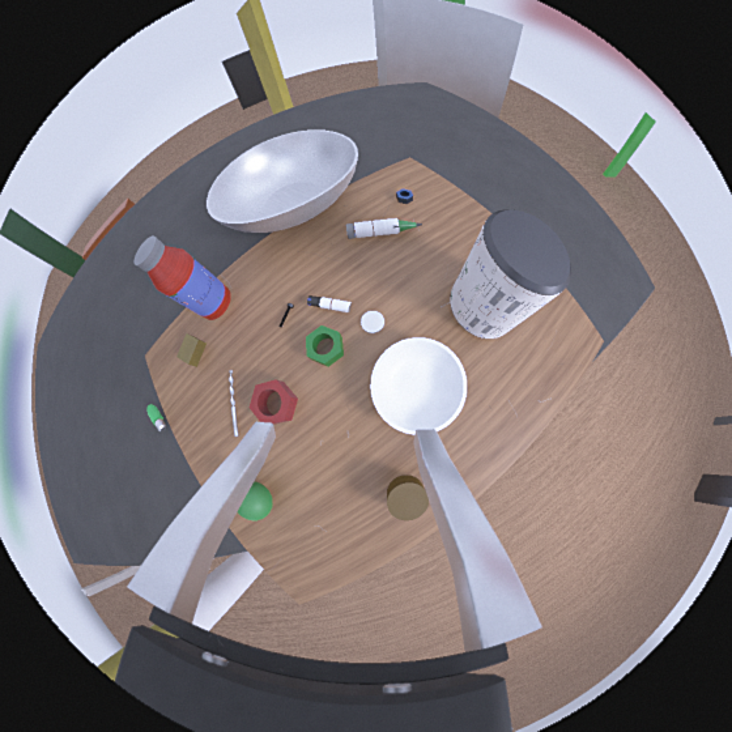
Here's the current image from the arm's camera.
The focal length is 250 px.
(1) What is the vertical displacement of the ball from the gripper axis in the gripper's frame? Round it. Use a full sentence.
Solution: In the end effector frame, the vertical misalignment between the approach axis and the ball is 11 cm down.
(2) gripper-frame offset to the cylinder at pixel (407, 498)? Round it. Use a full sentence.
Solution: Using the gripper's own axes, the move from the fingertips to the cylinder at pixel (407, 498) is 4 cm to the right, 10 cm down and 3 cm forward.
(3) How far ahead, along the approach direction, is the nut at pixel (263, 398) from the gripper fingers? Round it. Use a full sentence.
Solution: The approach depth from the fingertips to the nut at pixel (263, 398) is about 10 cm.
(4) If the end effector travels 6 cm straight along where it's pointed, does it stop short of the ball?
Solution: No.
(5) What's the sideways correction so the jaws line up with the ball? Round it. Use a full sentence.
Solution: To be in line with the ball, the fingertips should slide 9 cm to the left.
(6) How far must I translate sideways so my jaws align with the nut at pixel (263, 398)? Round it. Use a full sentence.
Solution: The lateral shift required before the jaws line up with the nut at pixel (263, 398) is 9 cm to the left.
(7) In the picture from the camera on the wrist, what's the up/down difference between the battery and the gripper's direction line? Round it. Use a full sentence.
Solution: Looking through the wrist camera, the vertical separation between the gripper's forward line and the battery is 3 cm up.
(8) Report the distance the drill bit lies ahead of the fingertips along the gripper's heading. Round it. Use a full sentence.
Solution: The along-axis distance from the fingertips to the drill bit works out to 10 cm.
